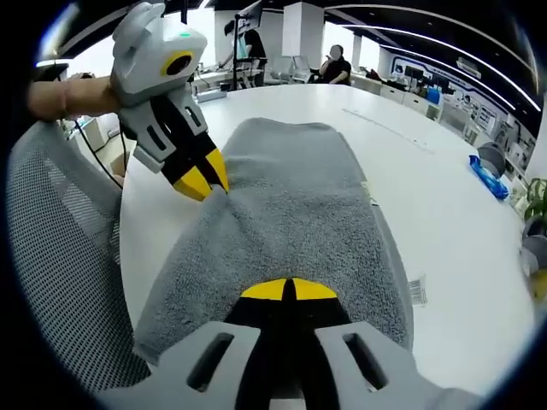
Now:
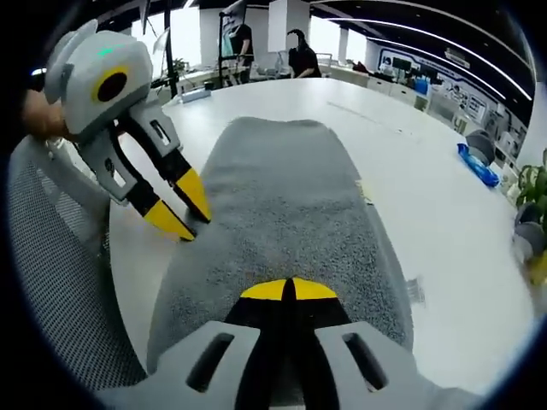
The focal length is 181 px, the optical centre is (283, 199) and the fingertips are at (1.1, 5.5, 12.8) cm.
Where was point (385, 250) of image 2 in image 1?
[389, 249]
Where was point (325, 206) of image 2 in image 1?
[331, 203]
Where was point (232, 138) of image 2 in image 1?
[244, 136]
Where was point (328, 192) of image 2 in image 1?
[335, 190]
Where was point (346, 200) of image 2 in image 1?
[352, 198]
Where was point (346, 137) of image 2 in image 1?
[355, 141]
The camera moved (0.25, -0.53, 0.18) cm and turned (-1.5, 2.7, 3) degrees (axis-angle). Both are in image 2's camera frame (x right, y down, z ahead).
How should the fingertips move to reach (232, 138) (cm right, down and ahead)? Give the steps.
Match in image 1: (244, 136)
Lens distortion: small
With the camera's turn undone = (244, 136) rotated by (1.5, -2.7, -3) degrees = (231, 132)
Disparity in y = 132 - 138 = -6 px, too small to triangulate
Depth by eye ≈ 26.7 cm
Right of the camera ≈ -8.1 cm
Down from the camera ≈ -9.5 cm
Offset = (right, down, depth) - fingertips = (-8.1, -9.5, 26.7) - (1.1, 5.5, 12.8) = (-9.2, -15.0, 13.9) cm
Between the fingers? no
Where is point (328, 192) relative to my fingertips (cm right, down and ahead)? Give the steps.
Match in image 1: (335, 190)
Lens distortion: small
With the camera's turn undone = (335, 190) rotated by (1.5, -2.7, -3) degrees = (325, 183)
Disparity in y = 183 - 192 = -9 px, too small to triangulate
Depth by eye ≈ 18.5 cm
Right of the camera = (x - centre x) · depth / focal length = (328 - 283) · 18.5 / 181 = 4.6 cm
Down from the camera = (y - centre y) · depth / focal length = (192 - 199) · 18.5 / 181 = -0.7 cm
Offset = (right, down, depth) - fingertips = (4.6, -0.7, 18.5) - (1.1, 5.5, 12.8) = (3.5, -6.2, 5.7) cm
Between the fingers? no
